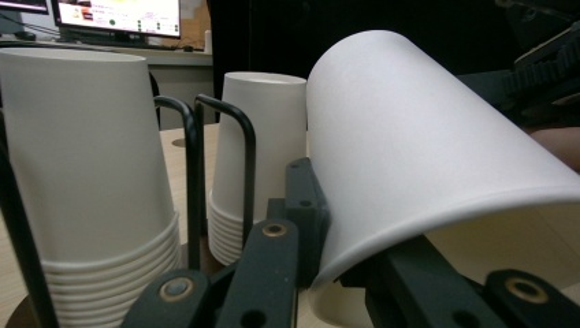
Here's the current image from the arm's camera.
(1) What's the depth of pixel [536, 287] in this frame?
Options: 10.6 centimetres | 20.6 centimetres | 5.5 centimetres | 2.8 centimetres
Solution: 5.5 centimetres
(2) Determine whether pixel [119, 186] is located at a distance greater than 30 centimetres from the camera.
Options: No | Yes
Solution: No
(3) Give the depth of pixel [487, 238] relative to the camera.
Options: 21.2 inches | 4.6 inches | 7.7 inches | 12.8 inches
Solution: 4.6 inches
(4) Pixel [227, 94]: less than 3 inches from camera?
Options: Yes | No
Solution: No
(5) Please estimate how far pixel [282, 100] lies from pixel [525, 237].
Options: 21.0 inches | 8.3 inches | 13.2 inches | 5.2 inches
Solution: 5.2 inches
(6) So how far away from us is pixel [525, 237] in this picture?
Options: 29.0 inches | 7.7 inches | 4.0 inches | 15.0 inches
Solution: 4.0 inches
